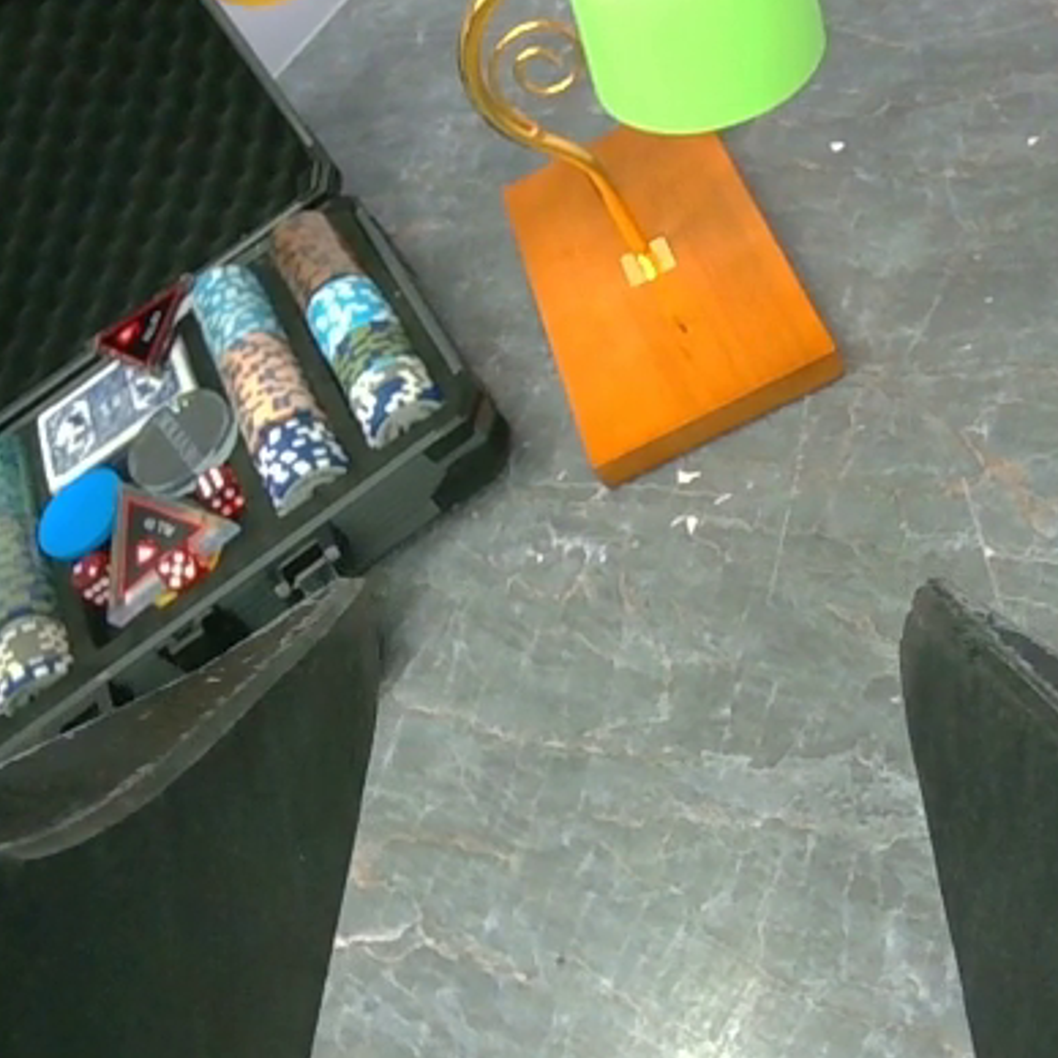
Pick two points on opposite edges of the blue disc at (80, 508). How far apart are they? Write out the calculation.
Actual size ≈ 4.7 cm
Edges: (66, 559), (92, 470)
Size in the image = √((92 − 66)² + (559 − 470)²) = 93 px
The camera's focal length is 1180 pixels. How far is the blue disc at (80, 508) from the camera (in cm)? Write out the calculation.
Distance from the camera = focal length × actual size ÷ size in the image = 1180 × 4.7 ÷ 93 = 59.6 cm
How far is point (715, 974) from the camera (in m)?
0.41
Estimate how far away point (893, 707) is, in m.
0.44
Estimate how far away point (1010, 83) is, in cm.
58.8
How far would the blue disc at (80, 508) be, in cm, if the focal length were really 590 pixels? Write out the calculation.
Distance from the camera = focal length × actual size ÷ size in the image = 590 × 4.7 ÷ 93 = 29.8 cm
